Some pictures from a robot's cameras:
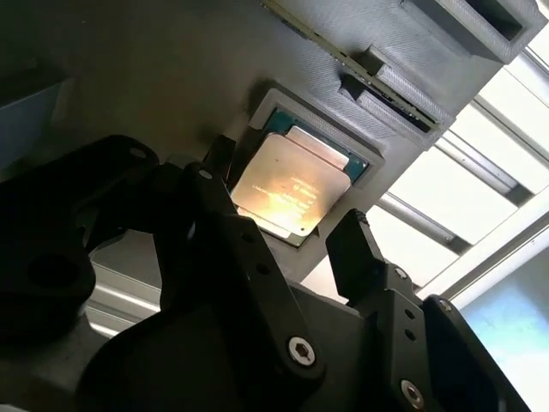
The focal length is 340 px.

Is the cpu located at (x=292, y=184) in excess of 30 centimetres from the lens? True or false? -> false
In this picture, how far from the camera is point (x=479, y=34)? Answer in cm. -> 10.6
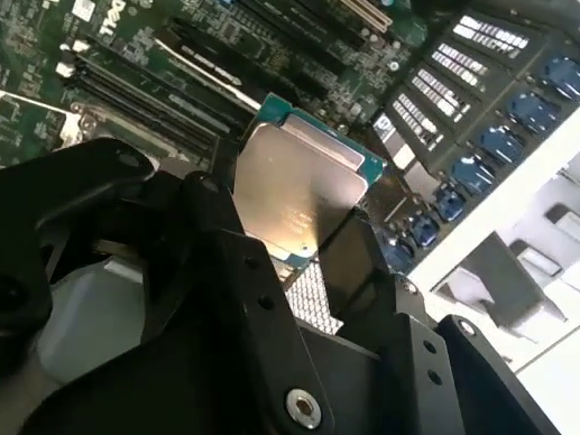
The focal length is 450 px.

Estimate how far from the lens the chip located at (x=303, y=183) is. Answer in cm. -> 14.6
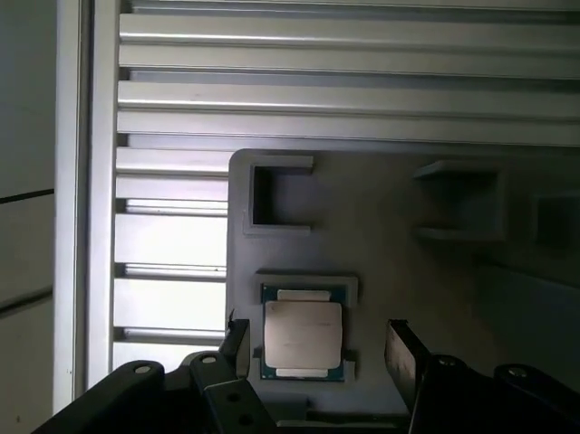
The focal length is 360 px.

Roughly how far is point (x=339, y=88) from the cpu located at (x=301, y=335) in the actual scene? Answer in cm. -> 14.5
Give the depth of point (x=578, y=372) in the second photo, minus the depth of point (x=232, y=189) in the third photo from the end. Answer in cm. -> 42.3
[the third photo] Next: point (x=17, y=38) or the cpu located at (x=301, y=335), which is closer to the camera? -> cpu located at (x=301, y=335)
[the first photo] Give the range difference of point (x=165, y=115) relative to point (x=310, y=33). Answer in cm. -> 2.1
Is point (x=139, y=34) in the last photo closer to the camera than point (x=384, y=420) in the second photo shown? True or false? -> false
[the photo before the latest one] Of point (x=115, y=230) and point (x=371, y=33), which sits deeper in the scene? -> point (x=371, y=33)
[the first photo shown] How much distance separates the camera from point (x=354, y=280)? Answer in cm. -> 12.5
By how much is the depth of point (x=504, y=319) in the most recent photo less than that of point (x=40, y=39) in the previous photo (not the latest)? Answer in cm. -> 11.9
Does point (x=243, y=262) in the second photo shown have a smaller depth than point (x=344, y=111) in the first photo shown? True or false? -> true
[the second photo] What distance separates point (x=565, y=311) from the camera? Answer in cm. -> 50.2
